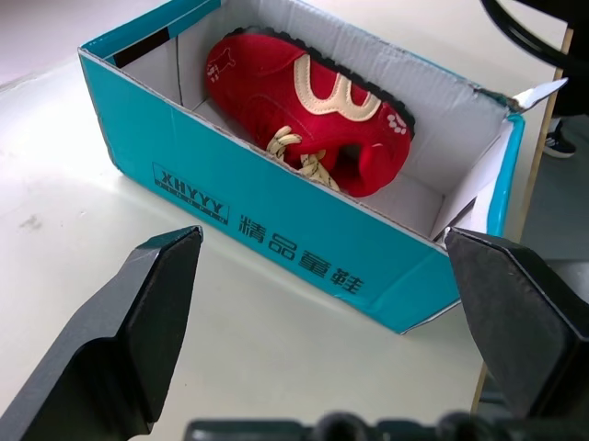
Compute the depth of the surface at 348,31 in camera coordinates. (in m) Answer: 0.235 metres or so.
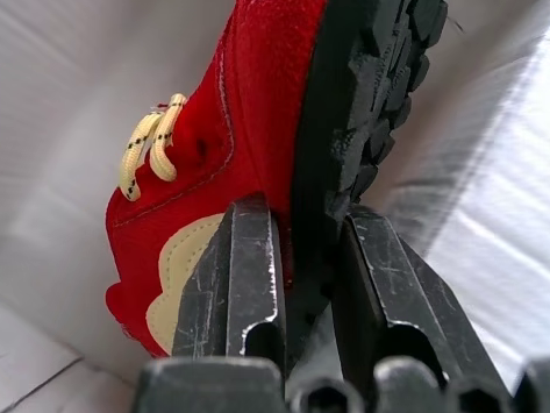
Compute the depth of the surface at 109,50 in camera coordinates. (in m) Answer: 0.215 metres or so.
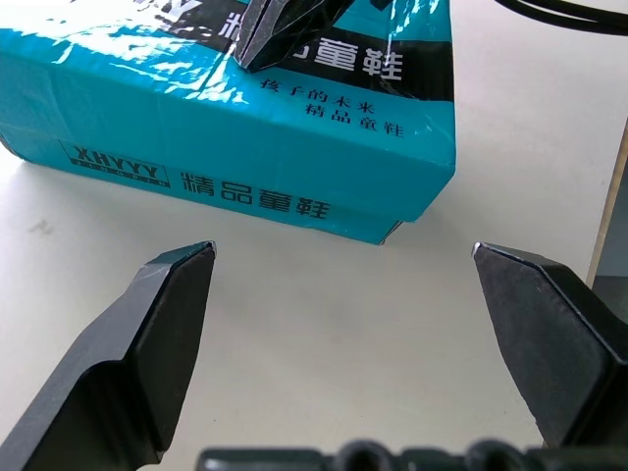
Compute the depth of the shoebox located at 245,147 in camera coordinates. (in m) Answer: 0.154 metres or so.
